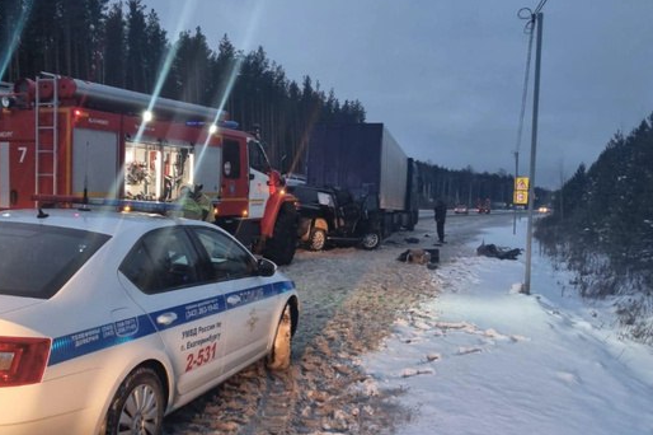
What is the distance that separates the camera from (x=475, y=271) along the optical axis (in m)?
16.3

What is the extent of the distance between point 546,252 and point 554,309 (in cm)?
1922

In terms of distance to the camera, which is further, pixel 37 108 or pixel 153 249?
pixel 37 108

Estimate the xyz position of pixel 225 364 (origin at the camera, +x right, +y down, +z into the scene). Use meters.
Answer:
(-0.76, 1.10, 4.65)

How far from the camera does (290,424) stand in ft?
15.1

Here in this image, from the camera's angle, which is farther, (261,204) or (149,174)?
(261,204)

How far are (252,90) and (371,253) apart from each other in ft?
155

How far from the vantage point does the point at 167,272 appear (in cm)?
408

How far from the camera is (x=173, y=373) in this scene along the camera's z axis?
3.85 m

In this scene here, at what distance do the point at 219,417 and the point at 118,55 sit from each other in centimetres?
4519

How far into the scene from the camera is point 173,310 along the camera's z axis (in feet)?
12.7

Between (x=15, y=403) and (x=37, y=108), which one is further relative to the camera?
(x=37, y=108)

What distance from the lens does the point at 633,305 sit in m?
12.6

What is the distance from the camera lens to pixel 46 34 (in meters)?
38.9

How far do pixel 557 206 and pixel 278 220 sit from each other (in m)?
49.3

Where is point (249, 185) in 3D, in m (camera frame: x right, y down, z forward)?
(-1.67, -0.70, 13.47)

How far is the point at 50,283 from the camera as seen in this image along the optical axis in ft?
10.7

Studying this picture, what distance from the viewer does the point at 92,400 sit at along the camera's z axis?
3.13m

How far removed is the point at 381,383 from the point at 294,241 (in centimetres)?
923

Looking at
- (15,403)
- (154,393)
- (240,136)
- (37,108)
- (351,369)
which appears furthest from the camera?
(240,136)

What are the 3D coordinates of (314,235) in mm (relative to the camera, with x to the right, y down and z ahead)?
(-367, 543, 18403)

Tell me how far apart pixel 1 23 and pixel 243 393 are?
39.8m

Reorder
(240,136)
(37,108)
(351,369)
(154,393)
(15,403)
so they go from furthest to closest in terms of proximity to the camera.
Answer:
(240,136) → (37,108) → (351,369) → (154,393) → (15,403)
